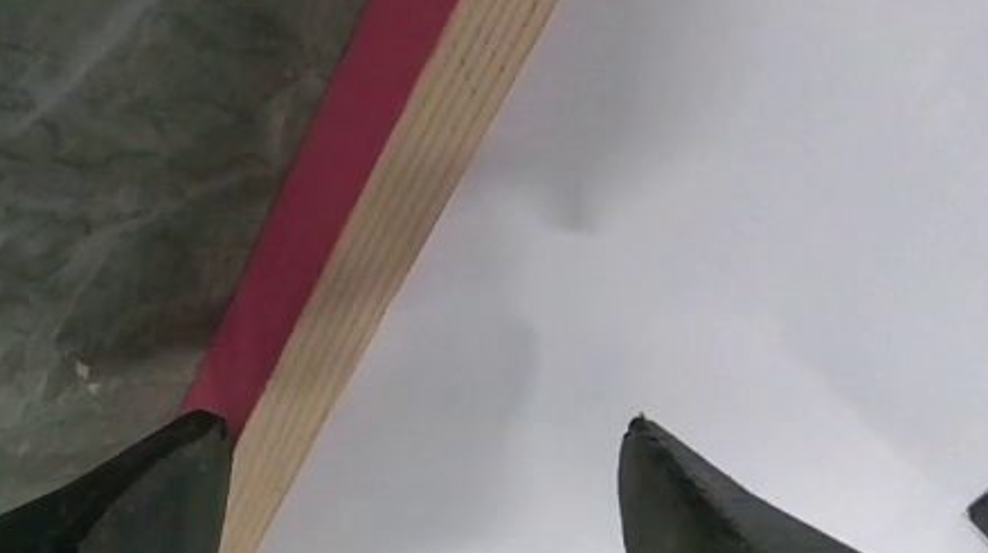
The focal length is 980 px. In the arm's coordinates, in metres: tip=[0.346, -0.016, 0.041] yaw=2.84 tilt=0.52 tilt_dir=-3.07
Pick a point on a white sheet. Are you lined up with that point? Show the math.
White sheet: at (955, 118)
Spot straight below the gripper: (373, 364)
Error right in the image: about 0.146 m
Error up in the image: about 0.006 m
Image right, in the arm's axes = (cos(yaw), sin(yaw)) = (cos(2.84), sin(2.84)) = (-0.955, 0.297)
Image up, in the arm's axes = (-sin(yaw), cos(yaw)) = (-0.297, -0.955)
Move = error right * image right + error up * image up = 0.146 * (-0.955, 0.297) + 0.006 * (-0.297, -0.955) = (-0.141, 0.038) m
Target = tip + move = (0.346, -0.016) + (-0.141, 0.038) = (0.205, 0.022) m
Length of the move = sqrt((-0.141)^2 + 0.038^2) = 0.146 m
Lined up (within 0.02 m)? 0.146 >= 0.02, so no
